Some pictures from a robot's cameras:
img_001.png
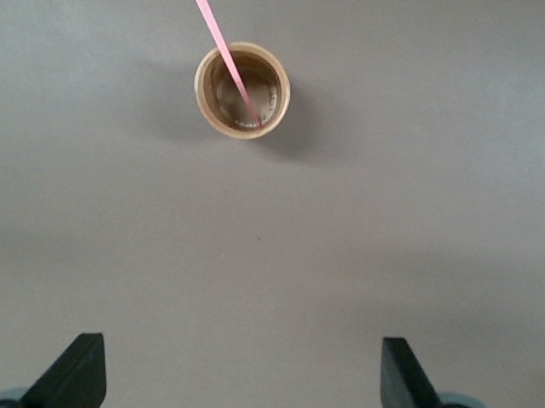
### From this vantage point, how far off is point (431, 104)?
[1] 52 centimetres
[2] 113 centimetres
[1]

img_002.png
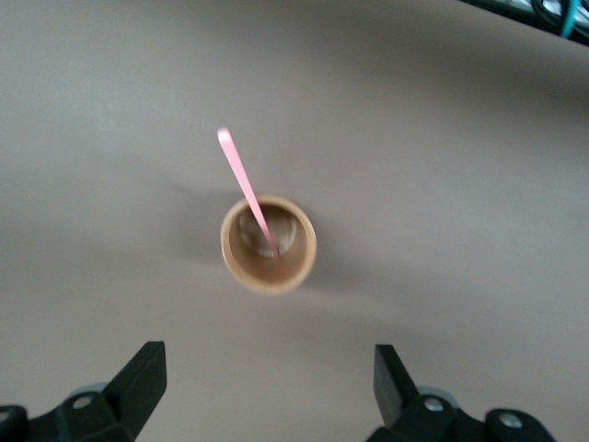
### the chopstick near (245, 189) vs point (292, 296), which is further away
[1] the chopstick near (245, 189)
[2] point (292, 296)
[2]

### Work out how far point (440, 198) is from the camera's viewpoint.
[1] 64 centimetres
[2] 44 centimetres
[2]

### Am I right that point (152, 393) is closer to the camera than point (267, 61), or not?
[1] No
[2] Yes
[2]

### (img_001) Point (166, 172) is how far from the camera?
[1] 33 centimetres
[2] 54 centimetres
[2]

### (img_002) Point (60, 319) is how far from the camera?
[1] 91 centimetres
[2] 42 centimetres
[2]

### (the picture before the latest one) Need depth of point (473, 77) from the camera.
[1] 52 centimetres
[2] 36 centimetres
[1]

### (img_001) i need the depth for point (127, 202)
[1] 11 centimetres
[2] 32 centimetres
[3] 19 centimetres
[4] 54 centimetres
[4]

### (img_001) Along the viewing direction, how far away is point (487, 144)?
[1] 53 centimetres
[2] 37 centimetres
[1]

